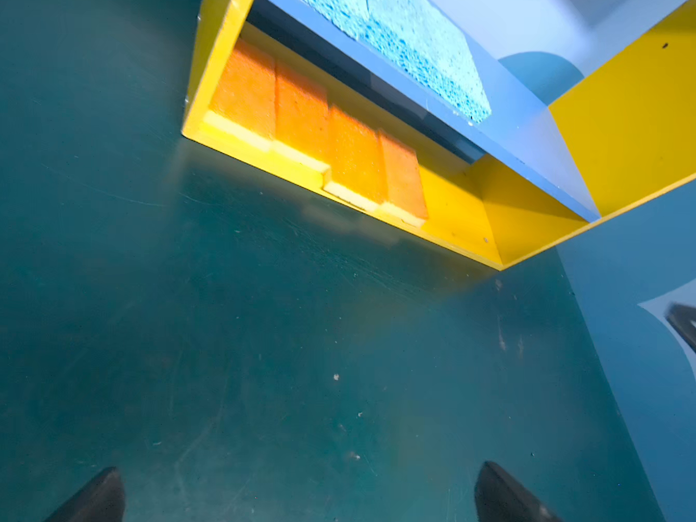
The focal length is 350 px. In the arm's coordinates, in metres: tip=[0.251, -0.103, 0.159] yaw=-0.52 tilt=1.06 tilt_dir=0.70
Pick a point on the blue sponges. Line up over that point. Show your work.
Blue sponges: pixel (392, 25)
Going straight down, the gripper lands at: (163, 477)
Error right in the image ≈ 0.080 m
Error up in the image ≈ 0.271 m
Image right, in the arm's axes = (cos(yaw), sin(yaw)) = (cos(-0.52), sin(-0.52)) = (0.868, -0.497)
Image up, in the arm's axes = (-sin(yaw), cos(yaw)) = (0.497, 0.868)
Move = error right · image right + error up · image up = 0.080 · (0.868, -0.497) + 0.271 · (0.497, 0.868) = (0.204, 0.195) m
Goal = tip + move = (0.251, -0.103) + (0.204, 0.195) = (0.455, 0.092) m
Distance to move = √(0.204² + 0.195²) = 0.282 m
Lined up already (within 0.02 m)? 0.282 ≥ 0.02, so no
